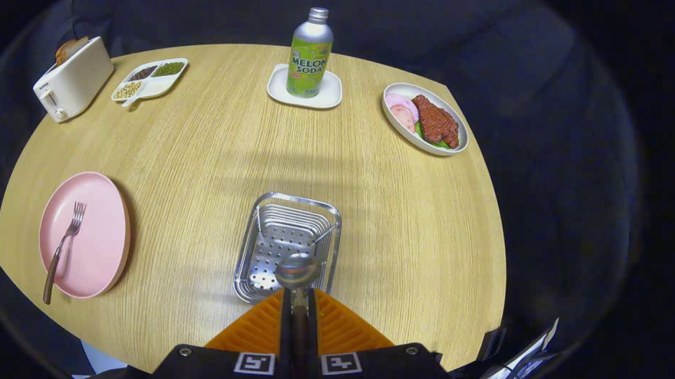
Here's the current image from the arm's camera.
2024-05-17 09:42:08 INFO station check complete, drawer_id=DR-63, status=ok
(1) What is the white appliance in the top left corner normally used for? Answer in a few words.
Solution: Toasting bread
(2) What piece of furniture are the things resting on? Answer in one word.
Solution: Table
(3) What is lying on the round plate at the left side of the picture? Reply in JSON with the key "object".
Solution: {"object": "fork"}
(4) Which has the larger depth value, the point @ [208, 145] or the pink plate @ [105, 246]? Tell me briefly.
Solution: Farther: the point @ [208, 145]
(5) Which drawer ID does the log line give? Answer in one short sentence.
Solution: The drawer ID is DR-63.
